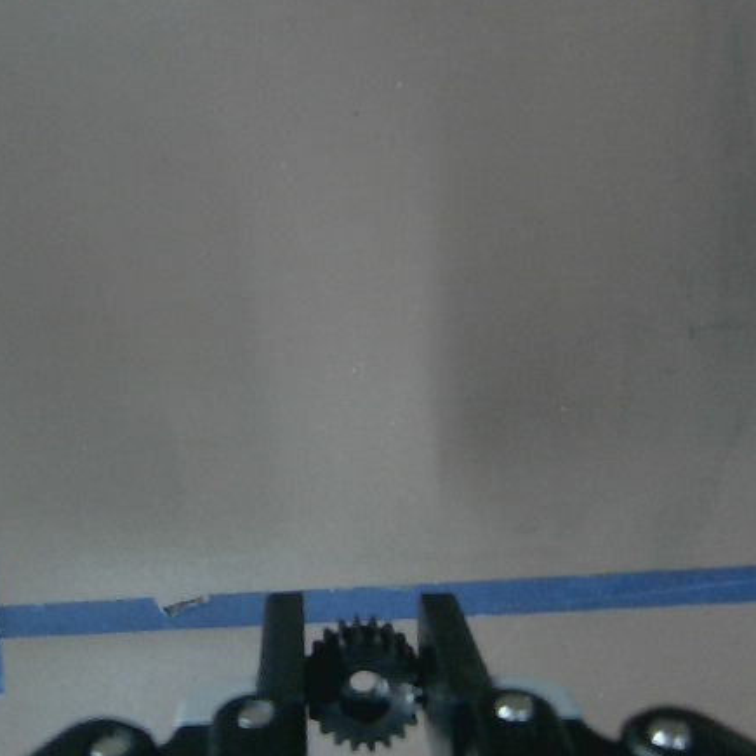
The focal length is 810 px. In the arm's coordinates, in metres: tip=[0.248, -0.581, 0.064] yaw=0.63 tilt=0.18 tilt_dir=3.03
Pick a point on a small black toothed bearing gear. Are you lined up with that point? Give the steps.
Small black toothed bearing gear: at (360, 669)
Where the gripper would land: (360, 643)
Error right in the image ~ 0.001 m
Error up in the image ~ 0.001 m
Image right, in the arm's axes = (cos(yaw), sin(yaw)) = (cos(0.63), sin(0.63)) = (0.808, 0.589)
Image up, in the arm's axes = (-sin(yaw), cos(yaw)) = (-0.589, 0.808)
Move = error right * image right + error up * image up = 0.001 * (0.808, 0.589) + 0.001 * (-0.589, 0.808) = (0.000, 0.001) m
Target = tip + move = (0.248, -0.581) + (0.000, 0.001) = (0.248, -0.580) m
Length of the move = sqrt(0.000**2 + 0.001**2) = 0.001 m
Lined up (within 0.02 m)? 0.001 < 0.02, so yes
